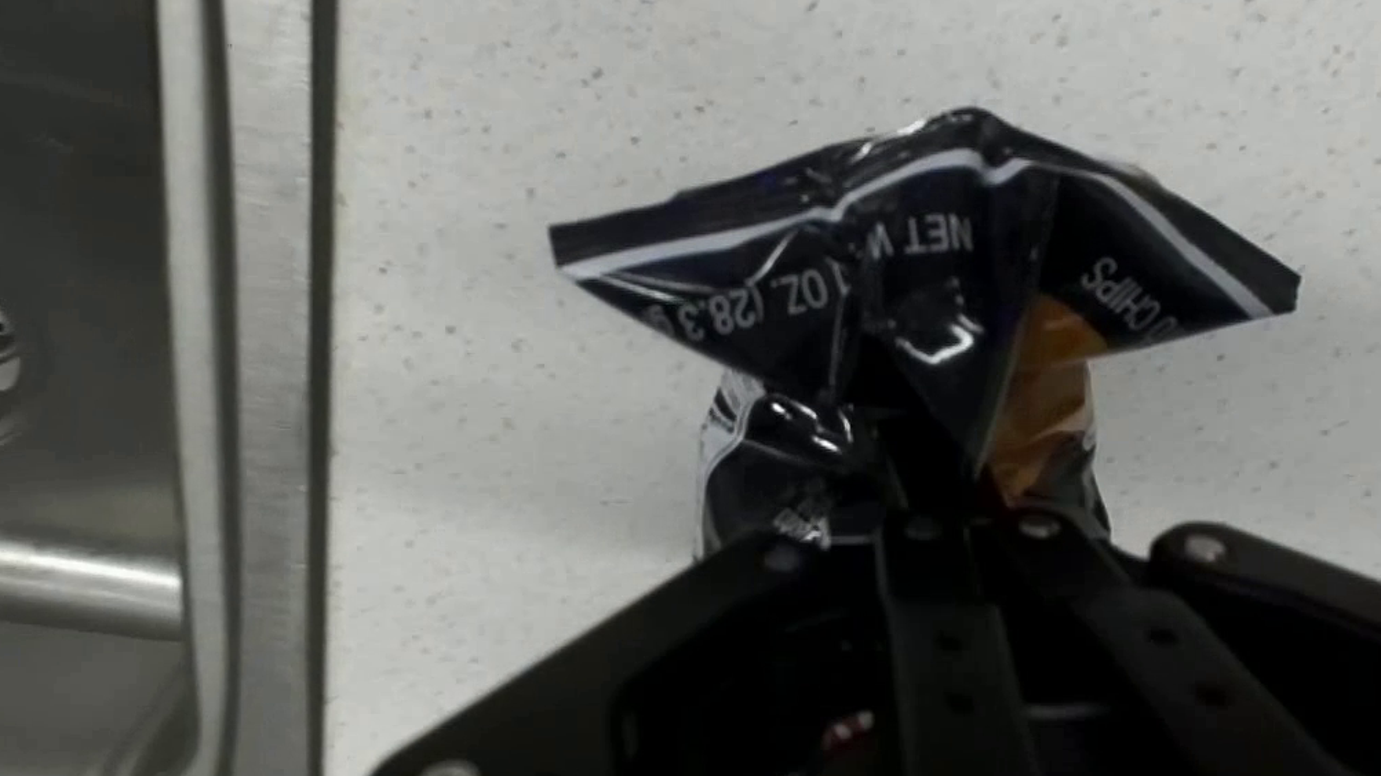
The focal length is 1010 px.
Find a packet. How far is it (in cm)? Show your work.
Pixel: (906, 273)
Edges: (888, 135), (985, 474)
Size in the image = sqrt((985 - 888)**2 + (474 - 135)**2) = 353 px
Actual size ~ 4.9 cm
Depth = focal length * actual size / size in the image = 1010 * 4.9 / 353 = 14.0 cm
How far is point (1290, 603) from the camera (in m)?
0.109
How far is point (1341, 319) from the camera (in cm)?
33.1
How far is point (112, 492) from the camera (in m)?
0.480
